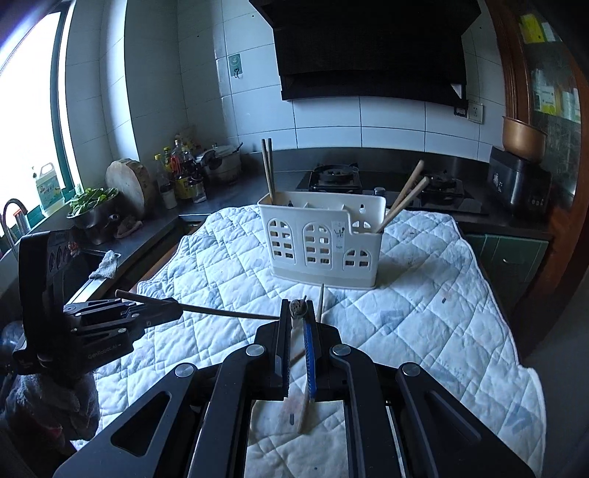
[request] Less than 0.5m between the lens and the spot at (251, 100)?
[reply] no
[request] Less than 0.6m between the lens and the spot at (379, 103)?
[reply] no
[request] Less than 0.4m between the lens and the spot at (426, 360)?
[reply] yes
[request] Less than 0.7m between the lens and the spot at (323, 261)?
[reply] yes
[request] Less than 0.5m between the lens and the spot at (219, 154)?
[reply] no
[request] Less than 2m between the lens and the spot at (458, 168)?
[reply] yes
